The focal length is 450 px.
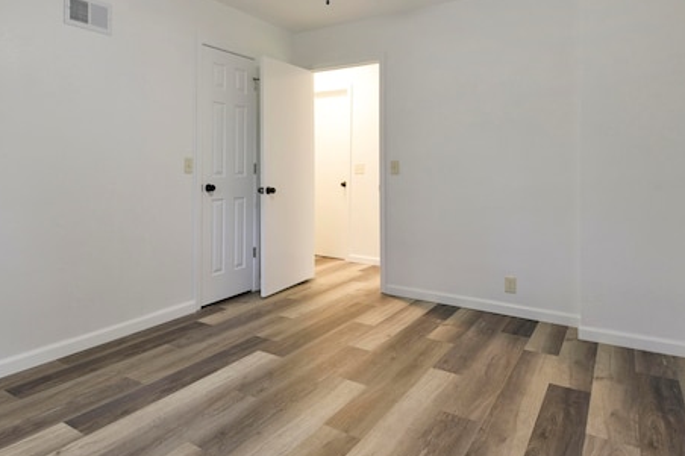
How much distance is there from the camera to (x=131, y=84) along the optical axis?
282 centimetres

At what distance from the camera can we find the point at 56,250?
2511 mm

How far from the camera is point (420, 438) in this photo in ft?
6.36

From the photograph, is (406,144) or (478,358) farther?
(406,144)

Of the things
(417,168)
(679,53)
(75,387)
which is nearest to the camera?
(75,387)

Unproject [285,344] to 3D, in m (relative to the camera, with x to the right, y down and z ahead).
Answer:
(-0.36, 0.72, 2.86)

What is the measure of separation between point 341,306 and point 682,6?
2921 mm

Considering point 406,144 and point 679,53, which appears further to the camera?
point 406,144

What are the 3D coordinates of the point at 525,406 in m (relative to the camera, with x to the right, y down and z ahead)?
(0.83, 0.81, 2.22)

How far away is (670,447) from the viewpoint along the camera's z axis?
194 cm

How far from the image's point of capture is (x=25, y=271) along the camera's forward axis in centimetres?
238

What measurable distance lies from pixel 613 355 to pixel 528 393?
0.86 m

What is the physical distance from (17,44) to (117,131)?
0.71 meters

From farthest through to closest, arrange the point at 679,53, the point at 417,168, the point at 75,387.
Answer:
the point at 417,168 → the point at 679,53 → the point at 75,387

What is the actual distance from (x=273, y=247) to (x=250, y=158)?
81 centimetres

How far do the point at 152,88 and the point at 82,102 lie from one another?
0.52 metres

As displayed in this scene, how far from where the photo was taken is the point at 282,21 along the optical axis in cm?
395

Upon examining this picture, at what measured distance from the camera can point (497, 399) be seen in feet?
7.51

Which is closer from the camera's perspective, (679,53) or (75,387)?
(75,387)

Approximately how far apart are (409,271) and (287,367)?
67.1 inches

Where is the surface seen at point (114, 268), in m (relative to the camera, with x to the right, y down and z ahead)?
(-1.47, 0.26, 2.84)

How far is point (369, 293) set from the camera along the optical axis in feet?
13.5

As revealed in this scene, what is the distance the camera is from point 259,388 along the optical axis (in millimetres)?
2293
